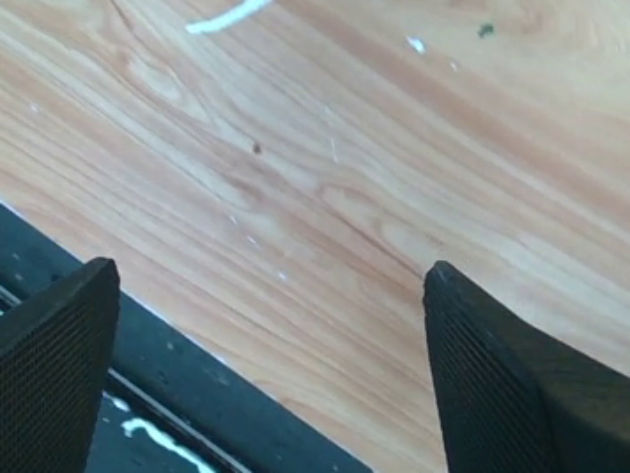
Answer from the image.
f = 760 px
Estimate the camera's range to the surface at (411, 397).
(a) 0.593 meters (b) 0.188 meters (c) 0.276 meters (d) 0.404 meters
c

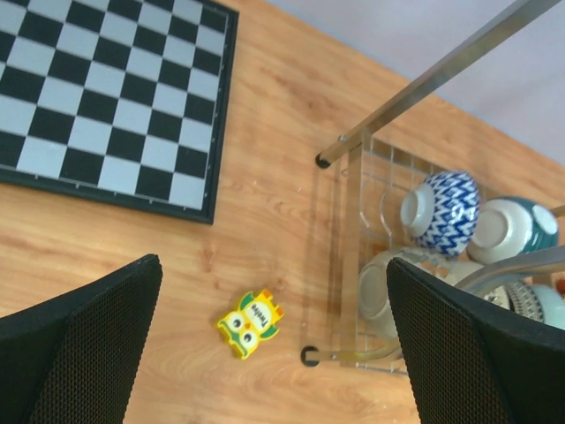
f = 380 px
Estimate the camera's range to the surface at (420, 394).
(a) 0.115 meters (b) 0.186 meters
a

